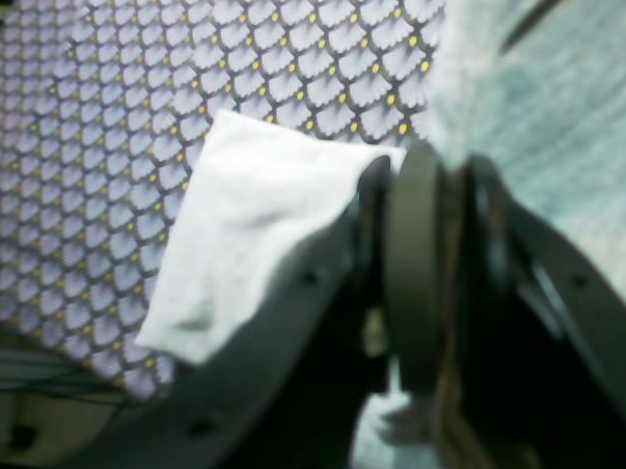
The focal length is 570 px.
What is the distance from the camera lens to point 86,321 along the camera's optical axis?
0.463 m

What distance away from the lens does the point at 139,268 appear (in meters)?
0.445

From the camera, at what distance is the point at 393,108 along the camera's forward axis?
0.324 m

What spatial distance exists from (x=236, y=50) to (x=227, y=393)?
405 millimetres

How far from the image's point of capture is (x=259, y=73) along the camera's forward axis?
0.414 m

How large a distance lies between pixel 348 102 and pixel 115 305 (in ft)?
0.745

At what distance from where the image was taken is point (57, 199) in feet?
1.795

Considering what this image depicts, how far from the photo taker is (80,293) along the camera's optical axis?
48.1 centimetres

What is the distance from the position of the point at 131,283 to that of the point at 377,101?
0.742 ft

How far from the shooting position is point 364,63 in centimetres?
35.0

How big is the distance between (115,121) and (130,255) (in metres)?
0.134

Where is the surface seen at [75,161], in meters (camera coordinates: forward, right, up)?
(0.550, -0.196, 0.063)

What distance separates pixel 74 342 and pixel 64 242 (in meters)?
0.095

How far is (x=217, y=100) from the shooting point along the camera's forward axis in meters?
0.441

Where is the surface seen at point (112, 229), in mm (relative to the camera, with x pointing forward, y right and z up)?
(481, -146, 4)

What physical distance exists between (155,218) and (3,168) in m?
0.255

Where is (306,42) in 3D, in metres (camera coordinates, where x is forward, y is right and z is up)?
(0.391, -0.002, 0.129)

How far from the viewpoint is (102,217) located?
1.631ft
